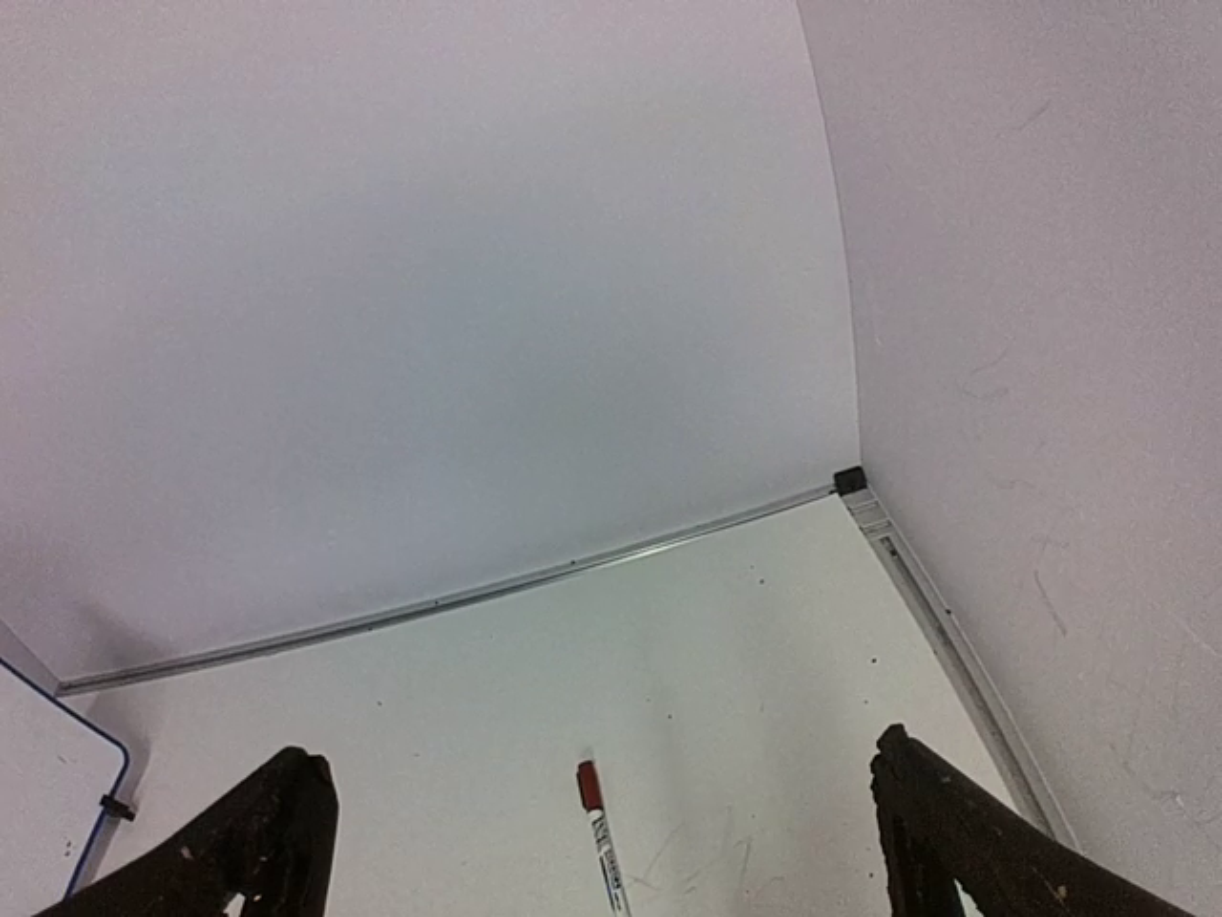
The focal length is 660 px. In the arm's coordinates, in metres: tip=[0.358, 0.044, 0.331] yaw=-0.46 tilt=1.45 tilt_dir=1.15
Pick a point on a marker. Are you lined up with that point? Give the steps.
Marker: pixel (587, 778)
Where the gripper would land if it went straight down: below the picture
Error right in the picture ≈ -0.107 m
Error up in the picture ≈ 0.189 m
Picture right, in the arm's axes = (cos(yaw), sin(yaw)) = (cos(-0.46), sin(-0.46)) = (0.896, -0.444)
Picture up, in the arm's axes = (-sin(yaw), cos(yaw)) = (0.444, 0.896)
Move = error right × picture right + error up × picture up = -0.107 × (0.896, -0.444) + 0.189 × (0.444, 0.896) = (-0.012, 0.217) m
Goal = tip + move = (0.358, 0.044) + (-0.012, 0.217) = (0.346, 0.261) m
Distance to move = √((-0.012)² + 0.217²) = 0.217 m
Lined up (within 0.02 m)? 0.217 ≥ 0.02, so no
